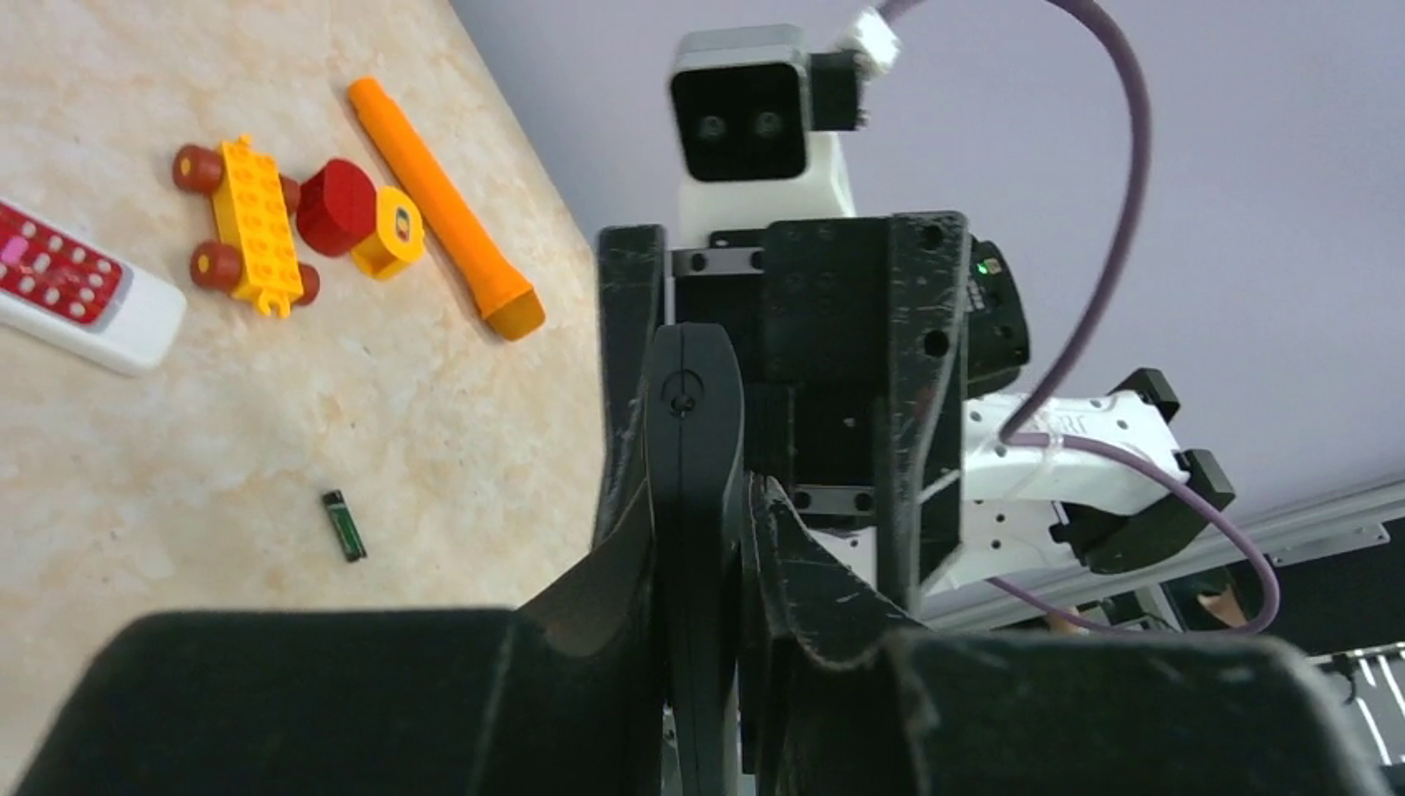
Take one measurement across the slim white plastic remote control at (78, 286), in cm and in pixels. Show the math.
True size ≈ 5.1 cm
Edges: (51, 344), (97, 248)
Size in the image = √((97 − 51)² + (344 − 248)²) = 106 px
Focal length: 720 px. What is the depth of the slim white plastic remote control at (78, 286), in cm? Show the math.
Depth = focal length × true size / size in the image = 720 × 5.1 / 106 = 34.6 cm
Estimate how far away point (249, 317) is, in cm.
41.6
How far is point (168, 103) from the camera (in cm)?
42.7
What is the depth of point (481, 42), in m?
0.826
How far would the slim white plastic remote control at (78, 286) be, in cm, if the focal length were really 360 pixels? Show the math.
Depth = focal length × true size / size in the image = 360 × 5.1 / 106 = 17.3 cm
